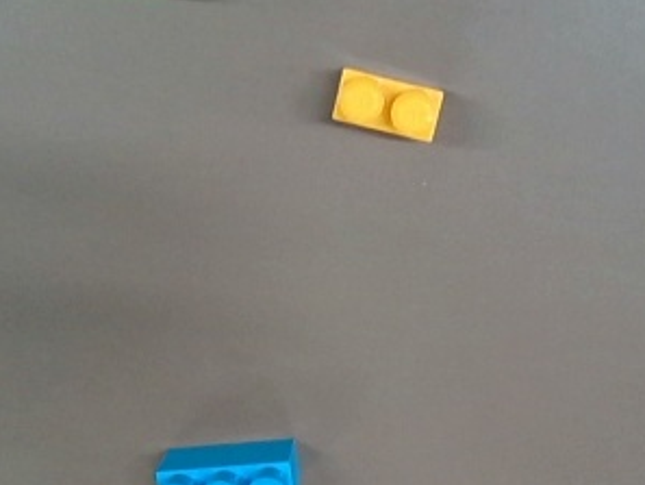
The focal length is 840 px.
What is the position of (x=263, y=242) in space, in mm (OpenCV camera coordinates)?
(-39, 1, 575)

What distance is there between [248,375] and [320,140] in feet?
0.569

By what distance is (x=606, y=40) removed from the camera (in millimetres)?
533

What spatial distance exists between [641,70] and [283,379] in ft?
1.034

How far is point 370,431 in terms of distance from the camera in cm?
60.2

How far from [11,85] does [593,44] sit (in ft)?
1.228

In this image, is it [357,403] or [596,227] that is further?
[357,403]

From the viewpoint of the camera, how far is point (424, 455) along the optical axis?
0.604m

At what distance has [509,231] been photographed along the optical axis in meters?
0.563

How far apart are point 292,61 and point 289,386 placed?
22.2cm

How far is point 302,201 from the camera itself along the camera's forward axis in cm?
56.7

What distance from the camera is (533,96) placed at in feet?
1.783

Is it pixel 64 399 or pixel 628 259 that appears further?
pixel 64 399

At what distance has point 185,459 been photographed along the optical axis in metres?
0.594

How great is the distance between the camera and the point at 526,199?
558 millimetres

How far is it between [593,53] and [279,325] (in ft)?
0.897

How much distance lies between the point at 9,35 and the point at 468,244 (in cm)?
32.7

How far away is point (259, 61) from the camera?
0.549 meters

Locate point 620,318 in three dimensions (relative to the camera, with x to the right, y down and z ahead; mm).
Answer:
(206, 53, 572)

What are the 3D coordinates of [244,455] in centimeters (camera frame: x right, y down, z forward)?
(-5.5, 15.1, 58.9)
